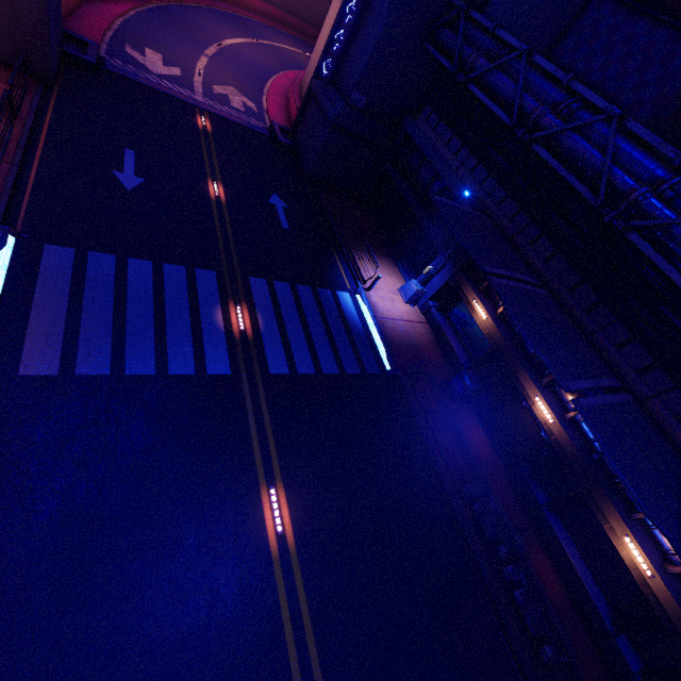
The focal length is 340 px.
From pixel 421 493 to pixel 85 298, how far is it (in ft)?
40.3

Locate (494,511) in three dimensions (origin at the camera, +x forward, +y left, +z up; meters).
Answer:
(11.73, -5.30, -5.89)

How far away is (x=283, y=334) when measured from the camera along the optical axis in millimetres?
12930

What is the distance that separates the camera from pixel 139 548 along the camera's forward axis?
7281 millimetres

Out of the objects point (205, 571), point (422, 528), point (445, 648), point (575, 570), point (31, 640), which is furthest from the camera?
point (575, 570)

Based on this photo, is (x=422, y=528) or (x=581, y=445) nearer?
(x=422, y=528)

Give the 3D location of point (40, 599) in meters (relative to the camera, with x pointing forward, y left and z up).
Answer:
(6.19, 5.45, -4.71)

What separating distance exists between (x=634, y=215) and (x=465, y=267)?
23.3ft

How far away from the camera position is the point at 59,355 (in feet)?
28.5

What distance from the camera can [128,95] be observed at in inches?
676

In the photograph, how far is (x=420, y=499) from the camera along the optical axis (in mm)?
11641

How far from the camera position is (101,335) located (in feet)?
31.2

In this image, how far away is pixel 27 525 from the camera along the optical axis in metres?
6.66

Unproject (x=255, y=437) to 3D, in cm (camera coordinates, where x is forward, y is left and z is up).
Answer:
(1001, 249, -286)

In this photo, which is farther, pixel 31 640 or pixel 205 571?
pixel 205 571

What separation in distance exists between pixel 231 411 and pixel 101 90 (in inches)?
683

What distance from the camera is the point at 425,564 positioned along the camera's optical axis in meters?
10.3

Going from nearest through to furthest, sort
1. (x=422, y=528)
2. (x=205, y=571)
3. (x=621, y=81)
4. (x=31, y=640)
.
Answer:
(x=31, y=640), (x=205, y=571), (x=422, y=528), (x=621, y=81)

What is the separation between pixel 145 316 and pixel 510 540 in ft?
43.9

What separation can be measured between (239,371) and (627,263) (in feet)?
44.0

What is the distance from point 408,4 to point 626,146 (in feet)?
40.9

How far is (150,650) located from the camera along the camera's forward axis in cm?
650

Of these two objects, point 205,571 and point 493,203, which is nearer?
point 205,571
